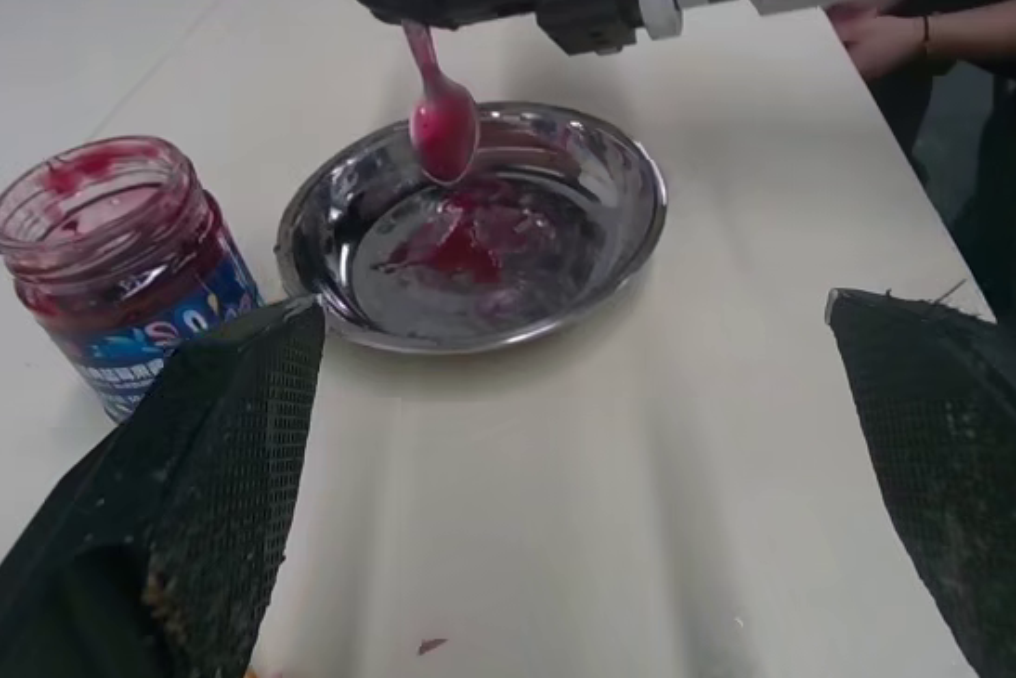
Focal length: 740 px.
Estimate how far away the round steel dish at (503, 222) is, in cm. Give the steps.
Actual span ≈ 13.5 cm
Edges: (281, 275), (663, 185)
Span in pixels = √((663 − 281)² + (275 − 185)²) = 392 px
Distance = focal length × actual span ÷ span in pixels = 740 × 13.5 ÷ 392 = 25.5 cm
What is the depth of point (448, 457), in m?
0.21
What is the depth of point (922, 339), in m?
0.08
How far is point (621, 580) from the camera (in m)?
0.18
